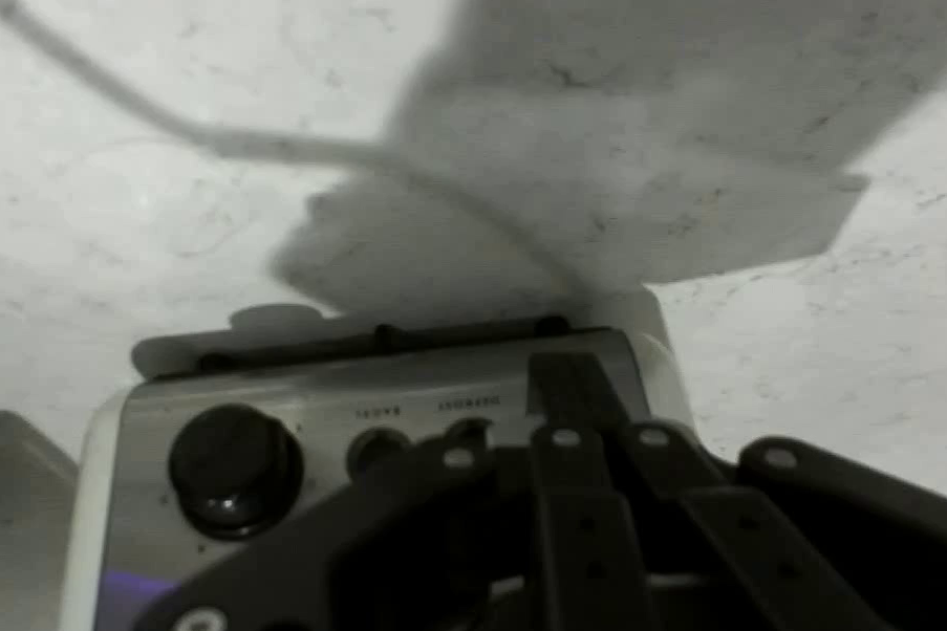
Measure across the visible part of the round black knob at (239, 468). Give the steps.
Actual size ≈ 3.0 cm
Edges: (175, 491), (299, 447)
Size in pixels = √((299 - 175)² + (491 - 447)²) = 132 px
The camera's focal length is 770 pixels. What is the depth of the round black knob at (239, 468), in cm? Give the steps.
Distance = focal length × actual size / size in pixels = 770 × 3.0 / 132 = 17.5 cm
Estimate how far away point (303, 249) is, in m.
0.20
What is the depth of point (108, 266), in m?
0.20
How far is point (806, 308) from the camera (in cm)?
24.1
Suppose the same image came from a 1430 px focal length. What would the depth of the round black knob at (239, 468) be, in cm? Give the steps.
Distance = focal length × actual size / size in pixels = 1430 × 3.0 / 132 = 32.5 cm
